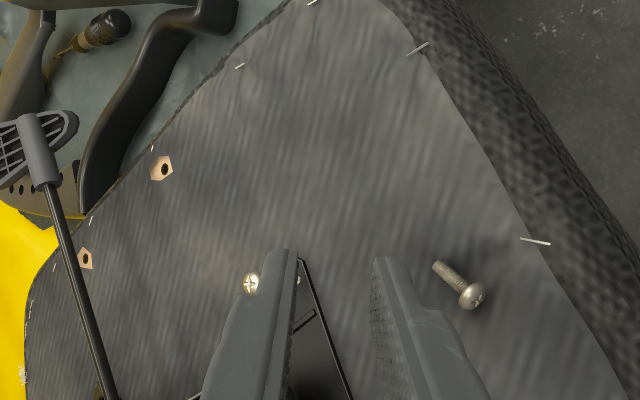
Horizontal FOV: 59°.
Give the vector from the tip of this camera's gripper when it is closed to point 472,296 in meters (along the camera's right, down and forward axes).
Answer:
(0.054, 0.007, 0.012)

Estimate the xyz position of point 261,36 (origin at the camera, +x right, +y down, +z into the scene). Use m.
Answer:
(-0.033, -0.093, 0.320)

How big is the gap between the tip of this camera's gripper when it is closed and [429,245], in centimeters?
5.6

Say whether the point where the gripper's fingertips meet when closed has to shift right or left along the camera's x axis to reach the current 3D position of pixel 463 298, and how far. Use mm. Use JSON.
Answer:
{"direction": "right", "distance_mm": 51}

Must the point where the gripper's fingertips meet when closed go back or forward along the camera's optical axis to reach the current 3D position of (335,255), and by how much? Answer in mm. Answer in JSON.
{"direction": "forward", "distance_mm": 69}

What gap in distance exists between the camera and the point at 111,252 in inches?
15.87

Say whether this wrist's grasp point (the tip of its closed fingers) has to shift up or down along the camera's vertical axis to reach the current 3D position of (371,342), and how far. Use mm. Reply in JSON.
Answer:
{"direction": "down", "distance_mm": 35}

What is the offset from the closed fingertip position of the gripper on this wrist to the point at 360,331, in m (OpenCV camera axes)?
(0.014, 0.031, 0.057)

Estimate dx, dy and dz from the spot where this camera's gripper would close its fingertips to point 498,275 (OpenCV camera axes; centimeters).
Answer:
(6.6, -0.1, 1.7)

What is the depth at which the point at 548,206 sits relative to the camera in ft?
0.705

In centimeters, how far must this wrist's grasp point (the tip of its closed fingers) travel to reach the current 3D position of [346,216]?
7.1

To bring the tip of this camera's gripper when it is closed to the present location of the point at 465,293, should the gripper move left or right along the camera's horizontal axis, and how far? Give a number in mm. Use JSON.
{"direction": "right", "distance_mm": 51}

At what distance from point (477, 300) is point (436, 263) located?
2.3 centimetres

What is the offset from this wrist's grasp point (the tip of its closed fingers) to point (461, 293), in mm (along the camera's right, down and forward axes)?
(51, 7, 18)

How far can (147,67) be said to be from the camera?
44.4 cm

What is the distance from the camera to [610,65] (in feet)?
3.083

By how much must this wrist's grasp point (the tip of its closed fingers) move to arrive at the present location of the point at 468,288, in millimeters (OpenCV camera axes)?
(53, 4, 13)

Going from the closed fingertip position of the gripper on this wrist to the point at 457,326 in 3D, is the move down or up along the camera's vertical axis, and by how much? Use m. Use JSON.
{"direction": "down", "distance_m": 0.021}
